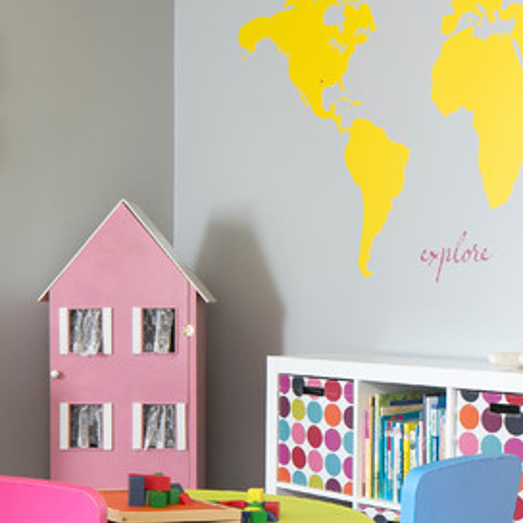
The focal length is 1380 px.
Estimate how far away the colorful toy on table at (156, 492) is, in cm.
299.4
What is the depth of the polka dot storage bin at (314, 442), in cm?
426.2
